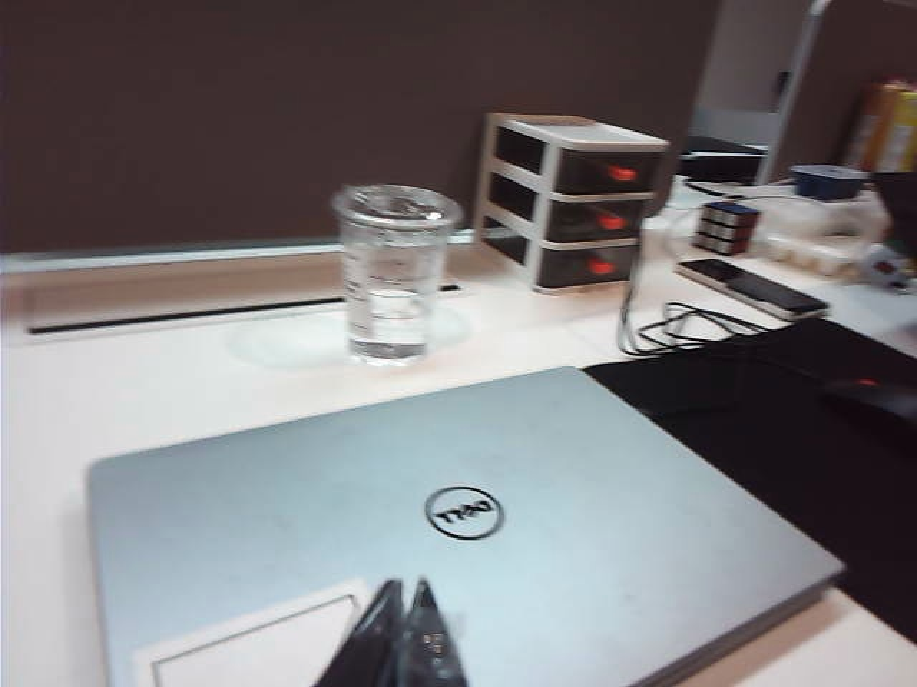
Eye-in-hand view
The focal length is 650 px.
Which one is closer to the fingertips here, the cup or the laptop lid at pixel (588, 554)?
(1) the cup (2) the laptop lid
2
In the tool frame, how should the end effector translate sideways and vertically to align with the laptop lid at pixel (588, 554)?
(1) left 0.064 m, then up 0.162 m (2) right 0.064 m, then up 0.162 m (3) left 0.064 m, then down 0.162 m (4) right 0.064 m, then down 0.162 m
4
